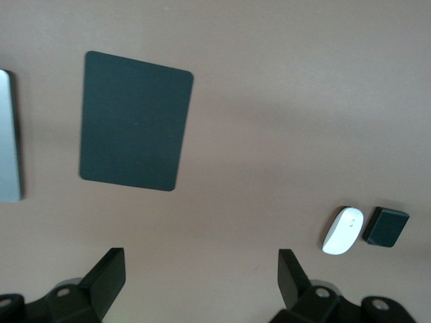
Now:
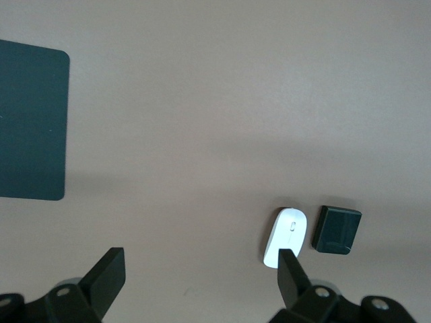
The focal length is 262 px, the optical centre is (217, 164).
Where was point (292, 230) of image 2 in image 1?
[351, 226]
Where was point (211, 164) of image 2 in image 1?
[292, 168]
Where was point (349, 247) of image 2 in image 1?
[393, 242]
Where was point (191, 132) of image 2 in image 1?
[281, 141]
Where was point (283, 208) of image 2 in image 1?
[345, 207]
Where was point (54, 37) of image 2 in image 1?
[184, 59]
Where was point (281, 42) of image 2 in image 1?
[367, 69]
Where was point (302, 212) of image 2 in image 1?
[360, 212]
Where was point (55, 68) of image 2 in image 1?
[181, 85]
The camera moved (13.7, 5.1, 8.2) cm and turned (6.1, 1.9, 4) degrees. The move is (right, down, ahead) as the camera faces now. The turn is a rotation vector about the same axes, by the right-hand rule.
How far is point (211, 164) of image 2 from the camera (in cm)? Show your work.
In image 1: (292, 168)
Lens distortion: small
With the camera's turn undone = (292, 168) rotated by (-6.1, -1.9, -4) degrees = (284, 191)
Parallax in x = 284 - 211 = 73 px
Pixels from centre = 284 - 217 = 67 px
Depth = (focal length * move right - pixels from centre * move ahead) / parallax = (262 * 13.7 - 67 * 8.2) / 73 = (3589.4 - 549.4) / 73 = 3040 / 73 = 41.6 cm
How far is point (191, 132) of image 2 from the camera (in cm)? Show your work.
In image 1: (281, 141)
Lens distortion: small
With the camera's turn undone = (281, 141) rotated by (-6.1, -1.9, -4) degrees = (271, 165)
Parallax in x = 271 - 191 = 80 px
Pixels from centre = 271 - 217 = 54 px
Depth = (focal length * move right - pixels from centre * move ahead) / parallax = (262 * 13.7 - 54 * 8.2) / 80 = (3589.4 - 442.8) / 80 = 3146.6 / 80 = 39.3 cm
